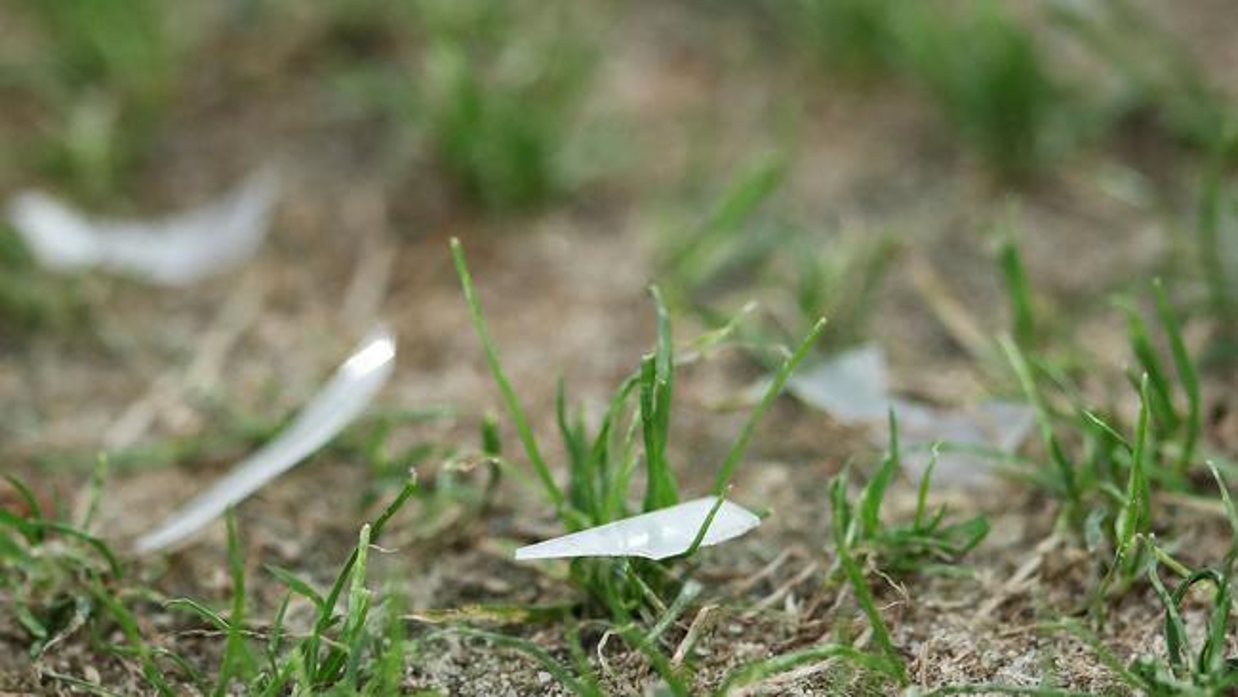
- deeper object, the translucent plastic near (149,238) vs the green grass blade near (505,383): translucent plastic
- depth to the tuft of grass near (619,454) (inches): 12
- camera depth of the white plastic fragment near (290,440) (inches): 13
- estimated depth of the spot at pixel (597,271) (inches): 15
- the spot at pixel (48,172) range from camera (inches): 16
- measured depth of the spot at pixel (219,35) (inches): 17
